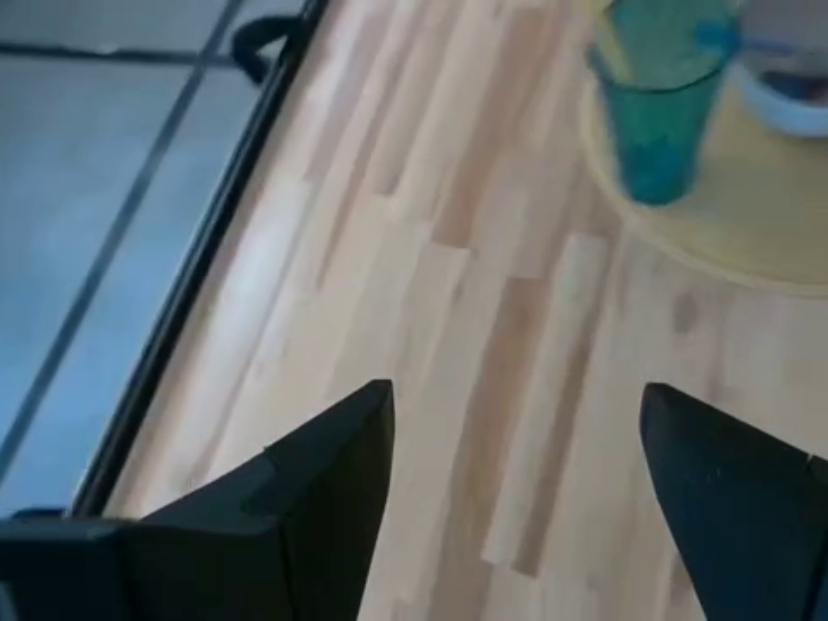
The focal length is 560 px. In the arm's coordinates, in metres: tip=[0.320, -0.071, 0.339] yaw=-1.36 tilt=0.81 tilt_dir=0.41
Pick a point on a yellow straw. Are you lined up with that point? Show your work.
Yellow straw: at (608, 45)
Spot straight below the gripper: (591, 535)
Offset right in the image ≈ 0.044 m
Offset up in the image ≈ 0.288 m
Image right, in the arm's axes = (cos(yaw), sin(yaw)) = (cos(-1.36), sin(-1.36)) = (0.209, -0.978)
Image up, in the arm's axes = (-sin(yaw), cos(yaw)) = (0.978, 0.209)
Move = offset right × image right + offset up × image up = 0.044 × (0.209, -0.978) + 0.288 × (0.978, 0.209) = (0.291, 0.017) m
New position = tip + move = (0.320, -0.071) + (0.291, 0.017) = (0.611, -0.054) m
Distance to move = √(0.291² + 0.017²) = 0.291 m
Lined up (within 0.02 m)? 0.291 ≥ 0.02, so no
